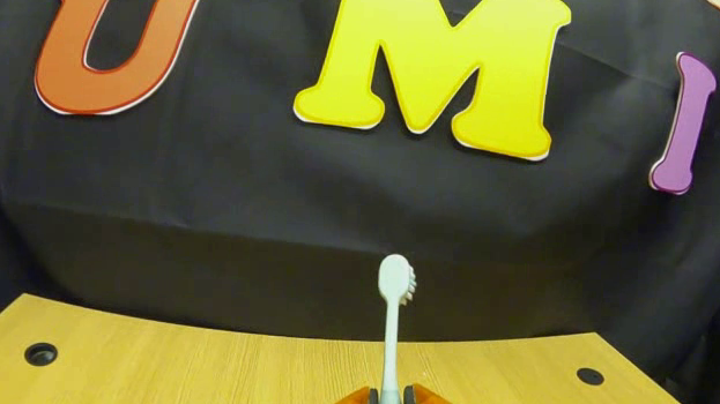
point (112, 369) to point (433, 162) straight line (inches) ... 19.5
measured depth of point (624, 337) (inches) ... 22.0
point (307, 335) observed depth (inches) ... 19.1
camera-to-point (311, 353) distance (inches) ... 17.7
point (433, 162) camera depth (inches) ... 17.8
